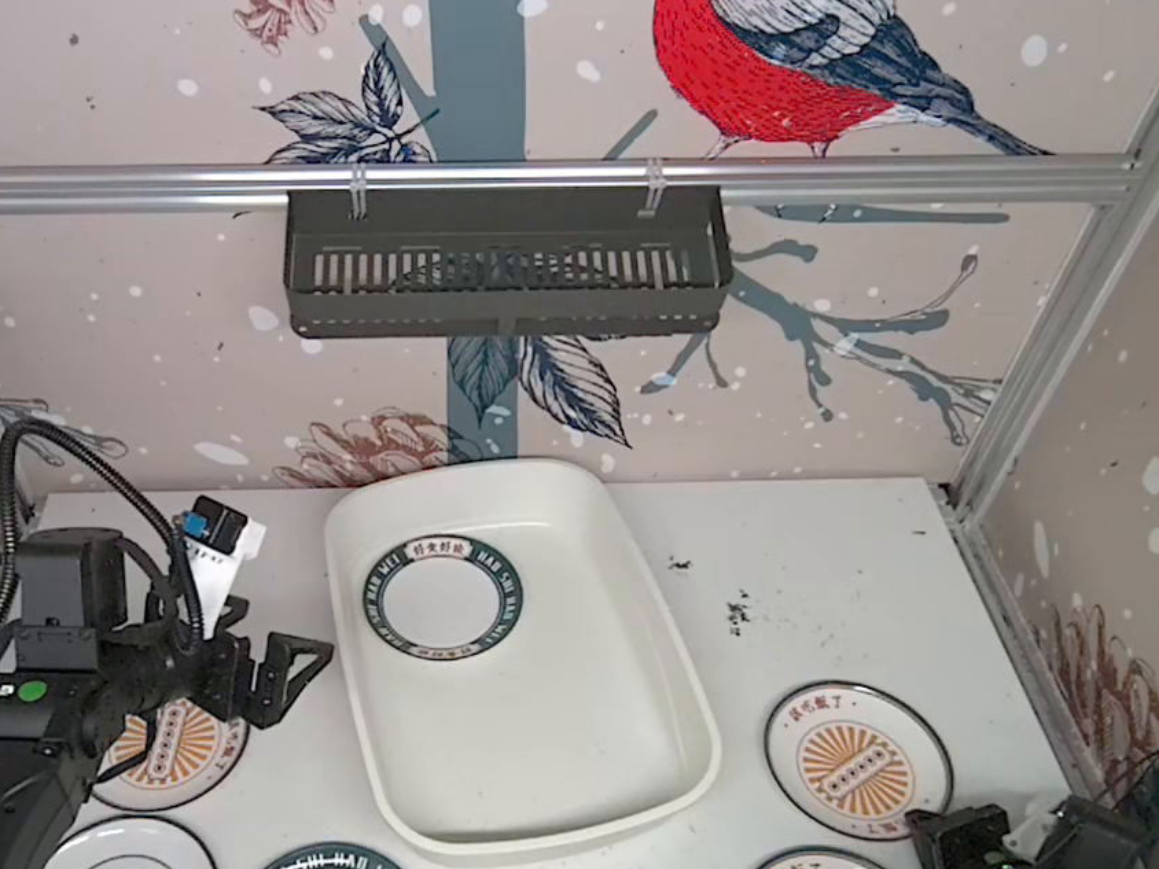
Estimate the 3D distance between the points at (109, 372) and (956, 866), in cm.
99.3
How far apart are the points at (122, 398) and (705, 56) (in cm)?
71.1
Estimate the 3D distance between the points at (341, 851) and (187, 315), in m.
0.591
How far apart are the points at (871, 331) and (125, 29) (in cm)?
81.1
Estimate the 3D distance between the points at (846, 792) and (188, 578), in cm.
67.6
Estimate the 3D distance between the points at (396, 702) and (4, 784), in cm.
56.2
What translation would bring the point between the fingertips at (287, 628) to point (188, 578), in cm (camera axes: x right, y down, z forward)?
-4.5, -3.8, -13.2
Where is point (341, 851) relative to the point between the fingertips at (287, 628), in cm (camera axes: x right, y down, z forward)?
2.9, 21.4, 13.8
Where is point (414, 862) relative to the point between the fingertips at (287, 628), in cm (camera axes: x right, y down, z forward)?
9.7, 22.1, 12.6
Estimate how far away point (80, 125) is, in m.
0.920
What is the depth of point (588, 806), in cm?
95.0
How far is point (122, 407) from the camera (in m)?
1.172
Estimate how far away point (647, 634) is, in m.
1.040
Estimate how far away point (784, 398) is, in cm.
116.9
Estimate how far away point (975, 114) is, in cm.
91.9
